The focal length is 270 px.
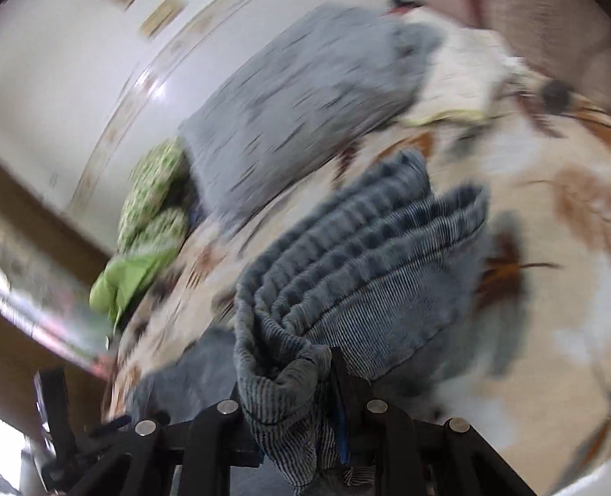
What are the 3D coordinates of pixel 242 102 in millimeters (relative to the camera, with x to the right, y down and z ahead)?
(-142, -346, 560)

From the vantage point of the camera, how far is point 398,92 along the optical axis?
15.97 inches

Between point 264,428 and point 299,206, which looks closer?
point 264,428

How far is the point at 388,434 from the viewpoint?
0.193 feet

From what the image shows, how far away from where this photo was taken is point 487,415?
0.131 meters

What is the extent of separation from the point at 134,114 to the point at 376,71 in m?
0.930

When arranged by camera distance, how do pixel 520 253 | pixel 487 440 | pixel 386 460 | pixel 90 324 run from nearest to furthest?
1. pixel 386 460
2. pixel 487 440
3. pixel 520 253
4. pixel 90 324

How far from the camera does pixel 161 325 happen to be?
58.5 centimetres

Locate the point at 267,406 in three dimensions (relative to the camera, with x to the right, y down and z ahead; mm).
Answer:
(-11, 45, 68)

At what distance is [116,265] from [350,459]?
837 millimetres

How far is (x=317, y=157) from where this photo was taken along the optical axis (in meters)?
0.520

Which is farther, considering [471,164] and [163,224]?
[163,224]

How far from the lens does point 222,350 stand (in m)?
0.323

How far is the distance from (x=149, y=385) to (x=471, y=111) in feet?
2.135

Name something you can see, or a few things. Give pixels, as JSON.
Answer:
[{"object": "pants", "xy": [364, 280]}, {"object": "pale floor", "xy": [594, 493]}]

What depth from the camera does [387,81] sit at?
39.6 cm

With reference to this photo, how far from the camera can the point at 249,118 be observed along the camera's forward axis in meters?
0.540

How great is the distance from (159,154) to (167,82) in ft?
0.971
